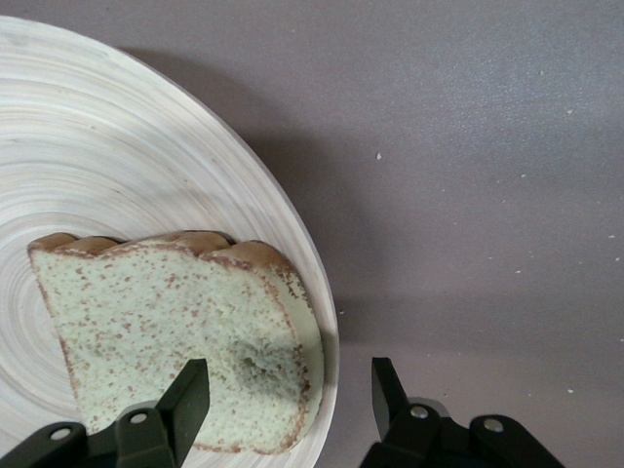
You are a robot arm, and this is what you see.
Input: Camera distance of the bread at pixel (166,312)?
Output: approx. 17.2 centimetres
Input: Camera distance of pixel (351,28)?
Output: approx. 17.3 centimetres
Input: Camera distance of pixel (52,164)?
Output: approx. 18.0 centimetres
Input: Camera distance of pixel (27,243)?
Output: approx. 20.2 centimetres
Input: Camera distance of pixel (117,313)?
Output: approx. 18.1 centimetres
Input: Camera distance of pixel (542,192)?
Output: approx. 18.3 centimetres
